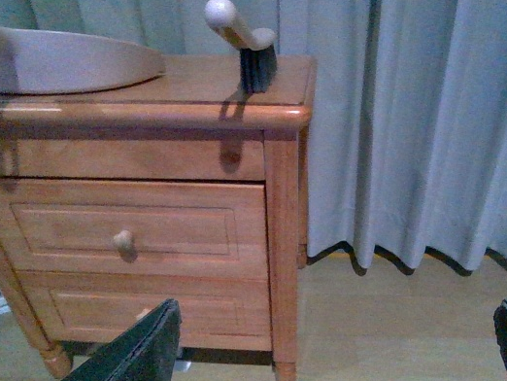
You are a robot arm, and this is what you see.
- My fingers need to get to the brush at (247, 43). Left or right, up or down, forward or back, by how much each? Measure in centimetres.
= 6.8 left, then 3.4 up, then 37.6 forward
